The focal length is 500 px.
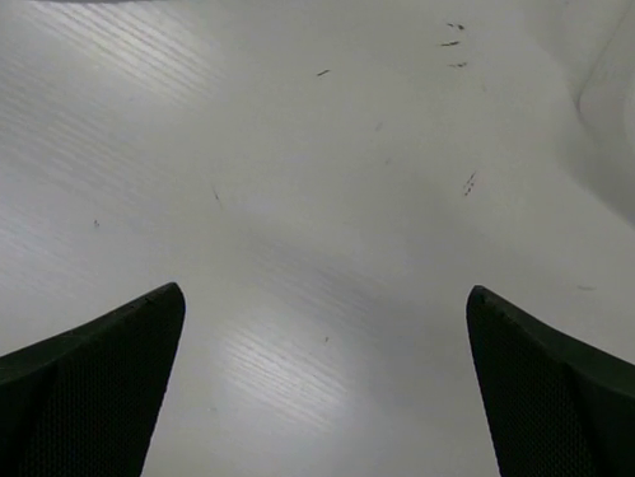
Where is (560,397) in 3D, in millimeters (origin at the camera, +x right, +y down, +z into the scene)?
(41, 27, 83)

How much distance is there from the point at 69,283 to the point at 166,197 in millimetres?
78

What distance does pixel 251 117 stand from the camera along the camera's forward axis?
0.967 ft

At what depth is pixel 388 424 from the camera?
353 millimetres

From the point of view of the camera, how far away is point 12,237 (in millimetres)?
295

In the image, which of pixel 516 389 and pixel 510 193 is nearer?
pixel 516 389

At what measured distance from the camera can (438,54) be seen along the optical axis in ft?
0.977

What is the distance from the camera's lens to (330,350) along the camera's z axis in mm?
335

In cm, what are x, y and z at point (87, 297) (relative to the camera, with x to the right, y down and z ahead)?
(-13.9, 3.5, 30.8)

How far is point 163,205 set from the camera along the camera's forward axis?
11.83 inches

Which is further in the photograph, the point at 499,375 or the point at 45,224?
the point at 45,224

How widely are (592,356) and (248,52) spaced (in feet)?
0.827

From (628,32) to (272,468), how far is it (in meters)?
0.366

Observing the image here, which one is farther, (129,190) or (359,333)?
(359,333)

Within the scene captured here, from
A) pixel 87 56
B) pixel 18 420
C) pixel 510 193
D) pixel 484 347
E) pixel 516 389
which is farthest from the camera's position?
pixel 510 193

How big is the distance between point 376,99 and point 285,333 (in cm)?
15.9

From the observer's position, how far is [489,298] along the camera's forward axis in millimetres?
128

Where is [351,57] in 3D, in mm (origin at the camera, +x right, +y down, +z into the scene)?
(20, -107, 293)

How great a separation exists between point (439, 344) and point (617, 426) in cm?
28.6

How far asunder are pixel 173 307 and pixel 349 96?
7.73 inches

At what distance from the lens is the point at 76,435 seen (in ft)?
0.305

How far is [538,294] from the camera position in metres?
0.343

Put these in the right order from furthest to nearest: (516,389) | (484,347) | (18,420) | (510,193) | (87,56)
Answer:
1. (510,193)
2. (87,56)
3. (484,347)
4. (516,389)
5. (18,420)
